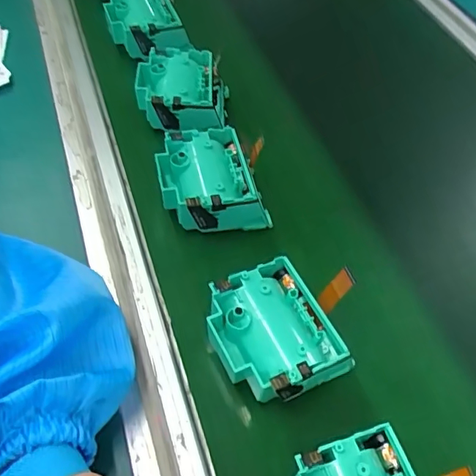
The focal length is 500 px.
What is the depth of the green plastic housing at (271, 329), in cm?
29.3
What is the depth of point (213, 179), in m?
0.356
